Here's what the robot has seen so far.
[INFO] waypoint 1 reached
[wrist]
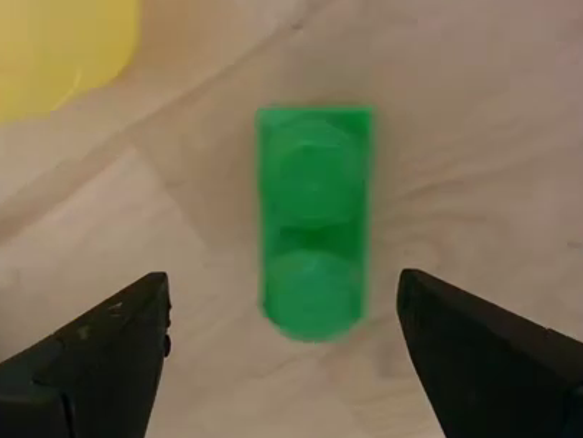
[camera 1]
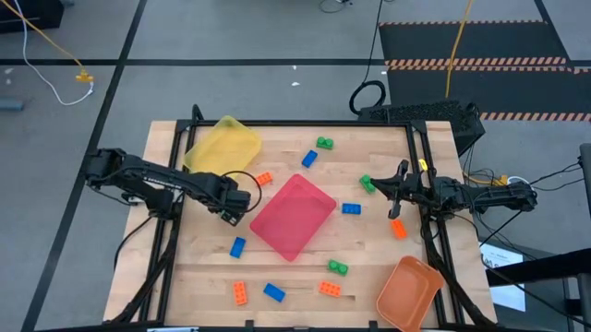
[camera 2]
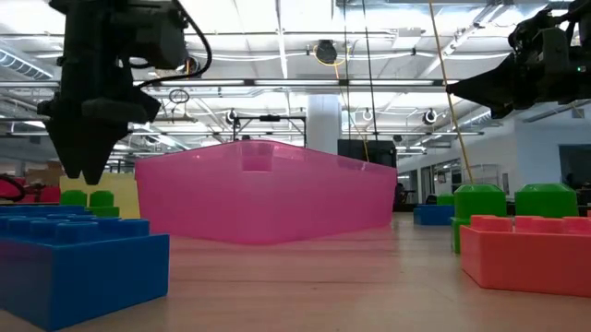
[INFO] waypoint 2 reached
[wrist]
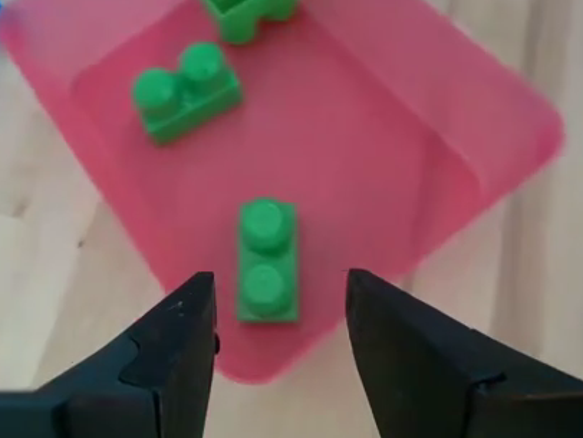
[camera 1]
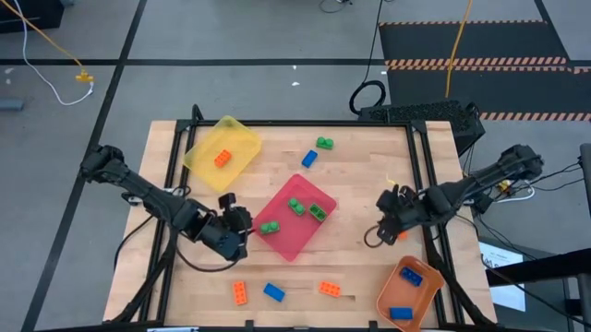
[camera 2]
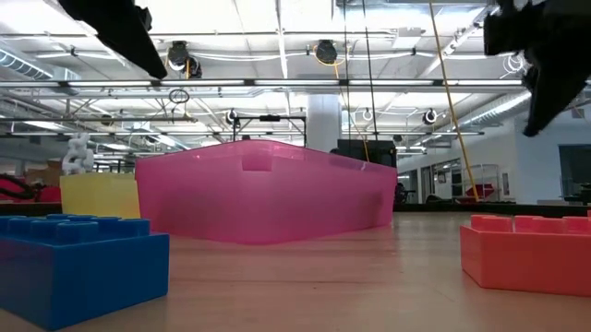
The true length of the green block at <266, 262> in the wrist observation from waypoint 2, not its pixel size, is 6.1 centimeters.
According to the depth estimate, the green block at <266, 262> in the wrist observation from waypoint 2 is 22.8 centimeters from the camera.
